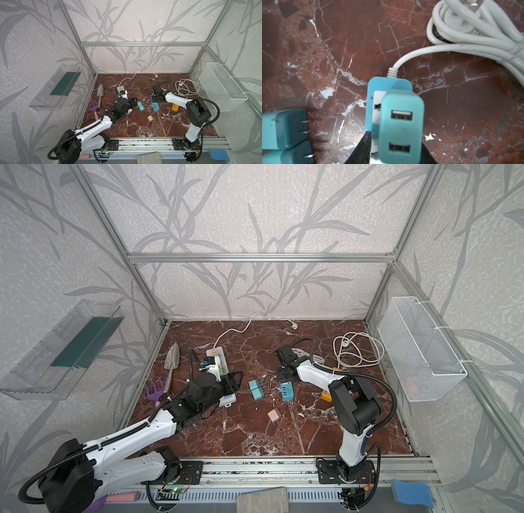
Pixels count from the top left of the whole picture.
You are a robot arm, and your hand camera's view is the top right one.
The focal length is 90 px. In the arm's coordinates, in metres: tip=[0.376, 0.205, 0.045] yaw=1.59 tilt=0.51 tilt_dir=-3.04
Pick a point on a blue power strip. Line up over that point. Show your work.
Blue power strip: at (375, 88)
Spot straight below the gripper: (391, 122)
Offset right in the picture ≈ -0.017 m
Offset up in the picture ≈ 0.045 m
Picture right, in the arm's axes = (cos(yaw), sin(yaw)) = (cos(1.59), sin(1.59)) = (-0.019, 1.000)
Picture up, in the arm's axes = (-sin(yaw), cos(yaw)) = (-1.000, -0.019)
Move = offset right * picture right + offset up * picture up = -0.017 * (-0.019, 1.000) + 0.045 * (-1.000, -0.019) = (-0.045, -0.018) m
New position = tip + move = (0.376, 0.205) + (-0.045, -0.018) = (0.331, 0.187) m
Distance to move = sqrt((-0.045)^2 + (-0.018)^2) = 0.048 m
Lined up before moving (within 0.02 m)? 0.048 >= 0.02, so no
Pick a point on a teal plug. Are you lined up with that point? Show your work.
Teal plug: at (402, 124)
Spot straight below the gripper: (391, 122)
Offset right in the picture ≈ 0.008 m
Offset up in the picture ≈ 0.026 m (as if seen from straight overhead; perspective puts the point's pixel below the landing spot)
Picture right, in the arm's axes = (cos(yaw), sin(yaw)) = (cos(1.59), sin(1.59)) = (-0.019, 1.000)
Picture up, in the arm's axes = (-sin(yaw), cos(yaw)) = (-1.000, -0.019)
Move = offset right * picture right + offset up * picture up = 0.008 * (-0.019, 1.000) + 0.026 * (-1.000, -0.019) = (-0.026, 0.008) m
New position = tip + move = (0.376, 0.205) + (-0.026, 0.008) = (0.350, 0.213) m
Distance to move = sqrt((-0.026)^2 + 0.008^2) = 0.027 m
Lined up (within 0.02 m)? 0.027 >= 0.02, so no
